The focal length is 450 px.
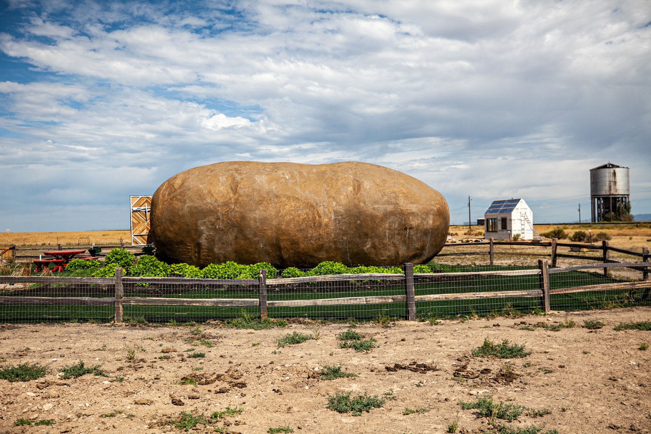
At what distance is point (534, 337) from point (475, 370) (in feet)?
7.09

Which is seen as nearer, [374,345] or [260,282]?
[374,345]

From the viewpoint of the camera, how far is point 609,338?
290 inches

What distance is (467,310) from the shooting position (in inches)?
388

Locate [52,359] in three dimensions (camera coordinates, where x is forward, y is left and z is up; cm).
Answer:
(654, 400, -208)

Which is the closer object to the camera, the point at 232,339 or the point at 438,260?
the point at 232,339

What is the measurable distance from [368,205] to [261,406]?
9.89 metres

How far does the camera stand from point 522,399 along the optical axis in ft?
16.5

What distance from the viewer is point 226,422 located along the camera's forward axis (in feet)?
15.1

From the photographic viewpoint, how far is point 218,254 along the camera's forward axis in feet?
47.7

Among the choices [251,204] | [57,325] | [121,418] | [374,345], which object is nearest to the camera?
[121,418]

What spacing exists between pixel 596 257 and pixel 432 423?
14796 millimetres

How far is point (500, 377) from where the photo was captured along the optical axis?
5.73m

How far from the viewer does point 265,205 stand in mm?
14352

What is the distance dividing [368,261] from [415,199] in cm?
255

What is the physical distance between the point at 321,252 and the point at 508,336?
7591 millimetres

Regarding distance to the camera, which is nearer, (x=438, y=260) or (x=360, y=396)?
(x=360, y=396)

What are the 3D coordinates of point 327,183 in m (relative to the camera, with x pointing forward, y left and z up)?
(14.81, -0.05, 1.09)

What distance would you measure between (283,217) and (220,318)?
5.33 metres

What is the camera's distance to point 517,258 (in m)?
21.2

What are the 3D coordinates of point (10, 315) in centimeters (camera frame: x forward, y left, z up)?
(998, 702, -219)

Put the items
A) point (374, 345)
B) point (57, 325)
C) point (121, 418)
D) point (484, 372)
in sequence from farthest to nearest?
point (57, 325) > point (374, 345) > point (484, 372) > point (121, 418)

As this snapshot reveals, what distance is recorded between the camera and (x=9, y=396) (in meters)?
5.14
